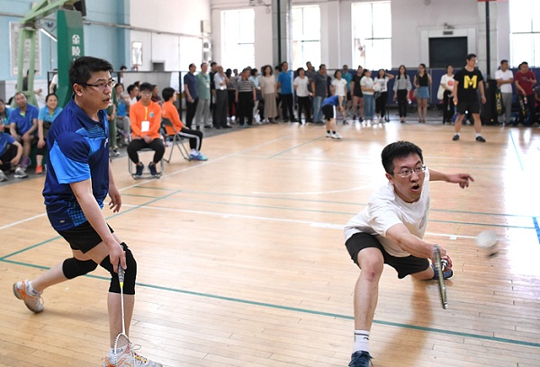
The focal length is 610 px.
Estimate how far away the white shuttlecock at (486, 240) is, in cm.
312.3
